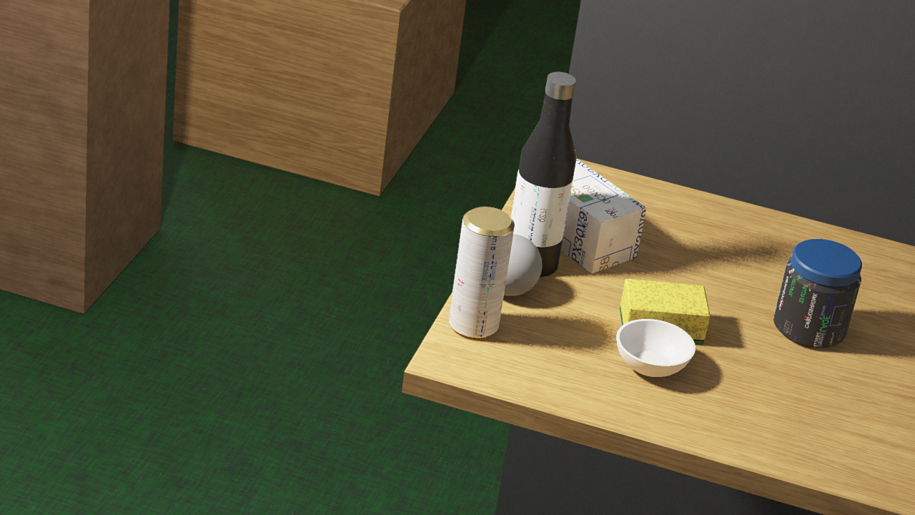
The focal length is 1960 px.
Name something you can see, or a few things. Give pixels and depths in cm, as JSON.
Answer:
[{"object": "sponge", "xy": [667, 305], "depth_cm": 206.5}, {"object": "bottle", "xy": [547, 174], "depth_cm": 208.3}]

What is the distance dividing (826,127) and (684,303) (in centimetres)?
49.0

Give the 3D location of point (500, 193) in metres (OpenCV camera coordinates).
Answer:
(0.090, -0.136, 4.156)

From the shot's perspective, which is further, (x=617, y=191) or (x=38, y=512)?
(x=38, y=512)

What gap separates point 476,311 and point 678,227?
14.29 inches

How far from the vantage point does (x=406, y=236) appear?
13.029ft

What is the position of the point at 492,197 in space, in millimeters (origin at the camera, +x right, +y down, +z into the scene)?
(75, -126, 4138)

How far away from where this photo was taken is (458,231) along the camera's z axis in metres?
4.010

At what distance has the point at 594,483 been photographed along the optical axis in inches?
111.98

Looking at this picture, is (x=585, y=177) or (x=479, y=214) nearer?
(x=479, y=214)

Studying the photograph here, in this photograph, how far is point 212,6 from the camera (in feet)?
13.048

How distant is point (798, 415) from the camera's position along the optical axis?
1997mm

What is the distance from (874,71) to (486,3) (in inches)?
102.25

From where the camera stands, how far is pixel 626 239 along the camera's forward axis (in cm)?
218.3

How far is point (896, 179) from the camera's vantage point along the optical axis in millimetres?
2460

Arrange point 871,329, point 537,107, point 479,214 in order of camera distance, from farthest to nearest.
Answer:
point 537,107 > point 871,329 > point 479,214

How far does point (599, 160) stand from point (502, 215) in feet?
1.975

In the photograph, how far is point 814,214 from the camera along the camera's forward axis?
2.520m
